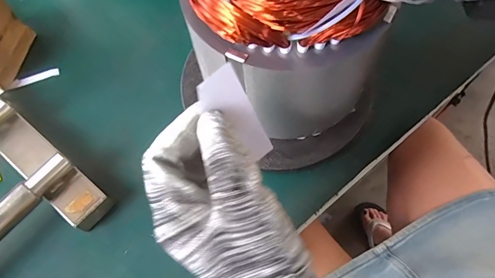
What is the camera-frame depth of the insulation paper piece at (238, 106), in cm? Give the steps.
Opposite edges: (213, 73), (257, 161)
Real span across the view ~ 5.8 cm
Span in the image = sqrt((257 - 213)**2 + (161 - 73)**2) = 98 px
Focal length ~ 360 px
Depth = focal length * real span / span in the image = 360 * 5.8 / 98 = 21.3 cm
